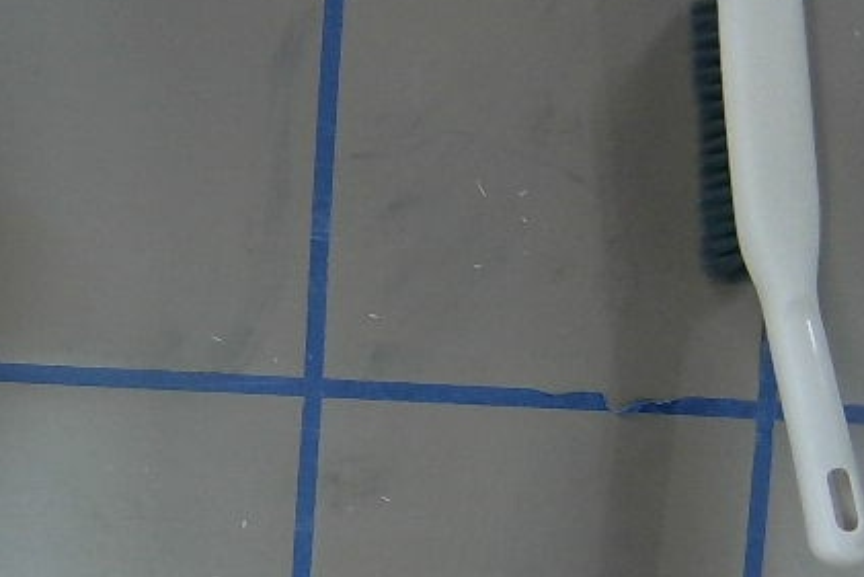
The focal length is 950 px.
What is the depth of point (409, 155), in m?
0.484
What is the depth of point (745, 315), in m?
0.491
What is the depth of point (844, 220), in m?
0.489
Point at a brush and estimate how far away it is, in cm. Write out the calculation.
Location: (752, 48)
Edge pixels: (713, 276), (817, 263)
Size in pixels = sqrt((817 - 713)^2 + (276 - 263)^2) = 105 px
Physical size: about 5.2 cm
Depth = focal length * physical size / size in pixels = 950 * 5.2 / 105 = 47.0 cm
